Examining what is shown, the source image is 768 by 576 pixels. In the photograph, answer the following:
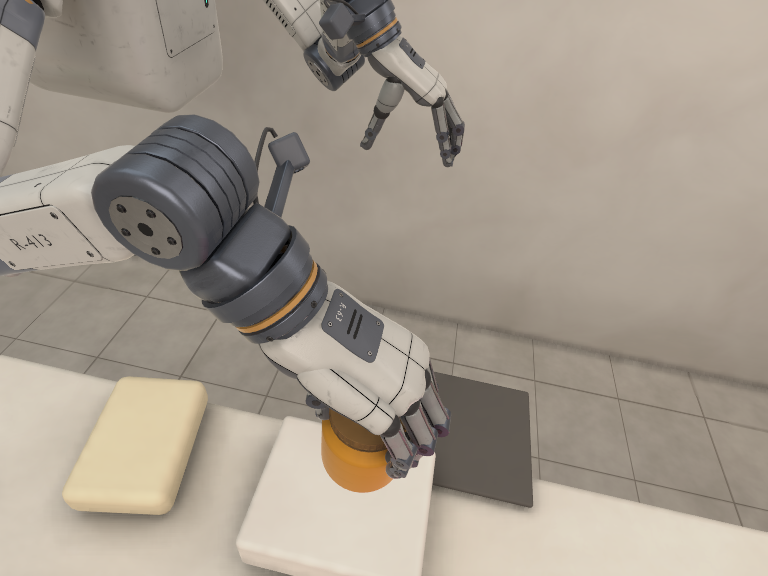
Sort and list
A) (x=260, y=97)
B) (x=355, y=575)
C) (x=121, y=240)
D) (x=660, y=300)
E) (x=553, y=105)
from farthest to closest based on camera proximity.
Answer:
(x=660, y=300) > (x=260, y=97) > (x=553, y=105) > (x=355, y=575) > (x=121, y=240)

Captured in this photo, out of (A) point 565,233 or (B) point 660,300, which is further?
(B) point 660,300

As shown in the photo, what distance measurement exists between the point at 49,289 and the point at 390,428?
6.439 ft

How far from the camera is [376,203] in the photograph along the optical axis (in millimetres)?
1523

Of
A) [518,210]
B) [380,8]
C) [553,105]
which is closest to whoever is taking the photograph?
[380,8]

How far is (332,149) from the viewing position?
141.9 centimetres

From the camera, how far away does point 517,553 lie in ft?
1.854

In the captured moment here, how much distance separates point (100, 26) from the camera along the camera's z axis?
0.512 meters

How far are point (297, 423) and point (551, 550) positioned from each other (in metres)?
0.354

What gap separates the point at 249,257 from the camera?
0.232 meters

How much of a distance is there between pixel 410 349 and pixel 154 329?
5.306 feet

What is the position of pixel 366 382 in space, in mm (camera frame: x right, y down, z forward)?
(-10, 55, 270)

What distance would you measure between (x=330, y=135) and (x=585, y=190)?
775mm

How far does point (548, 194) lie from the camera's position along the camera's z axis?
4.536 ft

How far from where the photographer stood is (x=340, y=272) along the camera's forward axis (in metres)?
1.769

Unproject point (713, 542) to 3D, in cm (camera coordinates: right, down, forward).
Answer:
(42.8, 33.1, 59.7)

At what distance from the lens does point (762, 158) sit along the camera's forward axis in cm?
119.8

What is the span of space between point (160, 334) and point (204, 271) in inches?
63.29

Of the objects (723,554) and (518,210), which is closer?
(723,554)

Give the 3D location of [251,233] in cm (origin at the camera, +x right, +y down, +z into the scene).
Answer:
(-6.9, -2.8, 24.0)

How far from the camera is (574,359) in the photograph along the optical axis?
1761 millimetres

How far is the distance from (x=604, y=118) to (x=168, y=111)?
1069mm

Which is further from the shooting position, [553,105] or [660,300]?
[660,300]
